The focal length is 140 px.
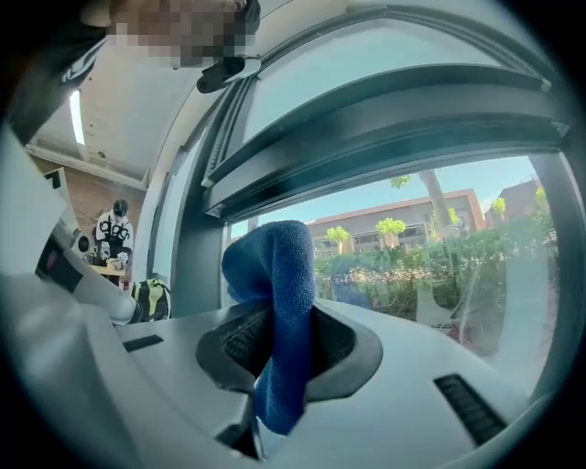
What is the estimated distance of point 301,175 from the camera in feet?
0.733

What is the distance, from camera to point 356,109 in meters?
0.136

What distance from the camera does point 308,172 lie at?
0.714ft

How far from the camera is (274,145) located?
0.209 metres

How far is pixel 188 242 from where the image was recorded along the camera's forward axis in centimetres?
28.8

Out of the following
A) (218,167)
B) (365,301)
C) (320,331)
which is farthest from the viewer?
(218,167)

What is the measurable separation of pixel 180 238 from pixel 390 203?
1.426 ft

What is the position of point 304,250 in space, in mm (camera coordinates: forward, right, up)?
(97, 8, -14)

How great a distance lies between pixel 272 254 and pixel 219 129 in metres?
0.523

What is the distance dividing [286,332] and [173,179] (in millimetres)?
2367

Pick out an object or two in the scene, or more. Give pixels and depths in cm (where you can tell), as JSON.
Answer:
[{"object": "cloth", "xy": [280, 311], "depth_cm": 8.2}, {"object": "window glass", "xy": [440, 246]}]

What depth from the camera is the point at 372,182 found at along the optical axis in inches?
8.06

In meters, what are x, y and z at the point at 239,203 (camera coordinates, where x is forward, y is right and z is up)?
(0.315, -0.129, 0.066)

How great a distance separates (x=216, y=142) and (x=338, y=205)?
41.1 centimetres

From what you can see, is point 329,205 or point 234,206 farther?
point 234,206

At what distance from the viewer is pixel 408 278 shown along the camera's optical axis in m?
0.174

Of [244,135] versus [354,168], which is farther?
[244,135]

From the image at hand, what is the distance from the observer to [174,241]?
27.9 cm
